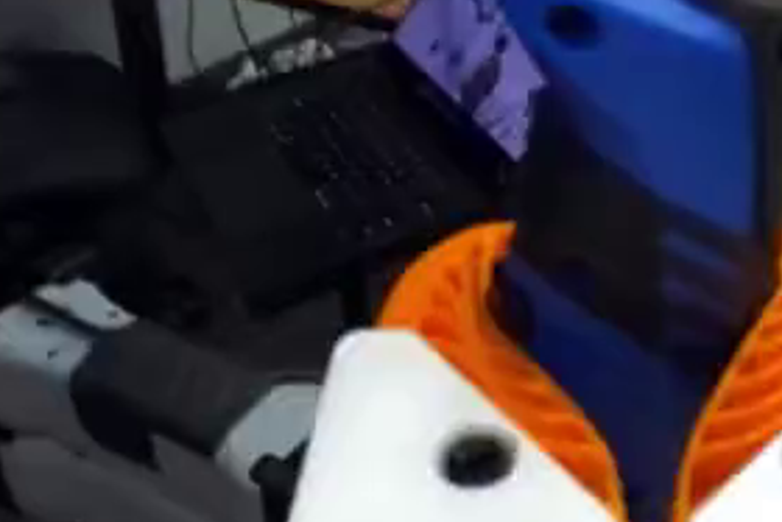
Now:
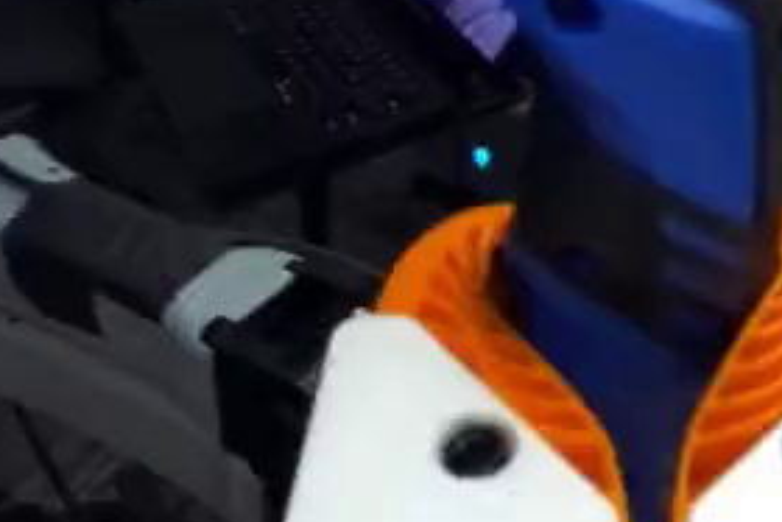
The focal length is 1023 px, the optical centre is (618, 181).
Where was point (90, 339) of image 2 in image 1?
[149, 474]
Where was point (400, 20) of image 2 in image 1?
[429, 121]
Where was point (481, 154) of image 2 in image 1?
hidden
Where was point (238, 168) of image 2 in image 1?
[280, 279]
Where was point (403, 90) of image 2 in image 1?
[434, 193]
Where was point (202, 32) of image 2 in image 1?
[243, 143]
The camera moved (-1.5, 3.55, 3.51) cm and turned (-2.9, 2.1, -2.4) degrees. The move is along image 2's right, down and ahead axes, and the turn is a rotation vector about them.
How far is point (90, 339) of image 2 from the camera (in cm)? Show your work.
In image 1: (149, 474)
Lens distortion: small
Without the rotation = (149, 474) rotated by (2.9, -2.1, 2.4) degrees = (98, 403)
Shift in y = 403 - 339 = 64 px
Pixels from centre = 403 - 181 = 222 px
Depth = (focal length × move down - pixels from centre × move ahead) / shift = (1023 × 3.55 - 222 × 3.51) / 64 = (3631.65 - 779.22) / 64 = 2852.43 / 64 = 44.6 cm
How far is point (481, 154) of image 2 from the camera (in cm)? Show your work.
In image 1: hidden, so can't triangulate
Depth by eye ≈ 152.9 cm
